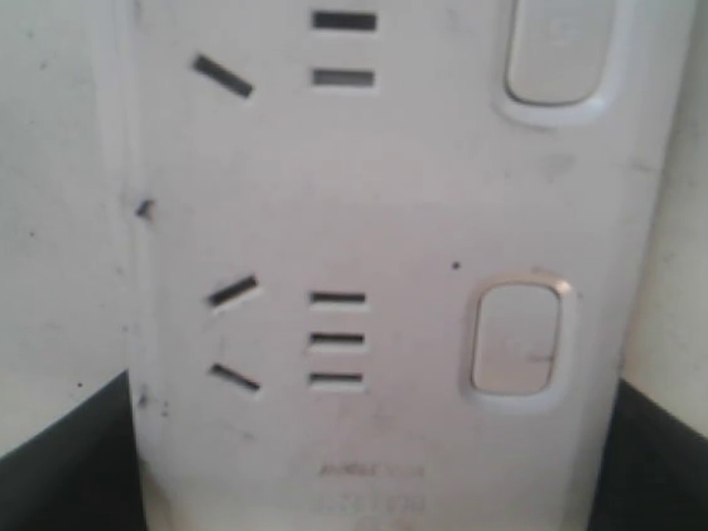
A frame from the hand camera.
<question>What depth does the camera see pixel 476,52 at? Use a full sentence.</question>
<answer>The depth at pixel 476,52 is 0.066 m.</answer>
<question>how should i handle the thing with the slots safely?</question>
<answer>hold it by its outer edges and keep fingers, metal and water away from the slots.</answer>
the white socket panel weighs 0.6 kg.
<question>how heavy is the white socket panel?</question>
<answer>0.6 kg</answer>
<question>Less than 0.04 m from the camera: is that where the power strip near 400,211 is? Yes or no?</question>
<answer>No.</answer>
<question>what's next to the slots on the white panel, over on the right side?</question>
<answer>there are rounded rectangular switches to the right of the slots.</answer>
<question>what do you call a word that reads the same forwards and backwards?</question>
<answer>a palindrome</answer>
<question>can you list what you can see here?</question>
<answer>there's a white socket panel with dark slots and rounded switches, a pale surface behind it, and dark gripper fingers at the bottom corners.</answer>
